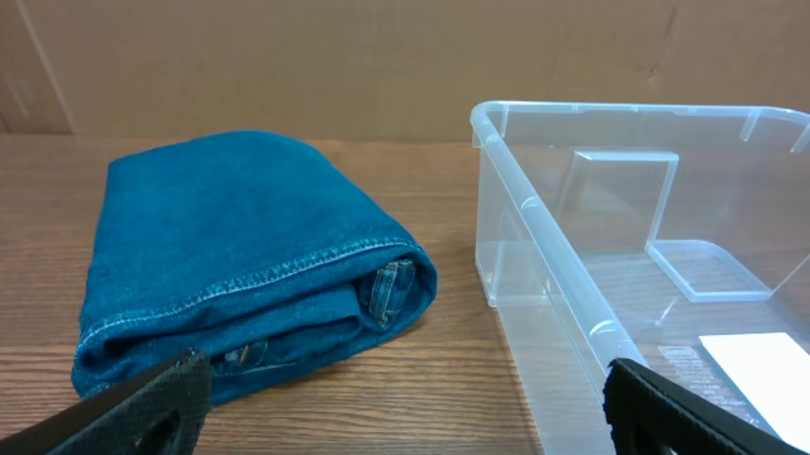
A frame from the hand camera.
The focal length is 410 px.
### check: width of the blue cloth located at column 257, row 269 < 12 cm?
No

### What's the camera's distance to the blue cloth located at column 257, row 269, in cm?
24.3 cm

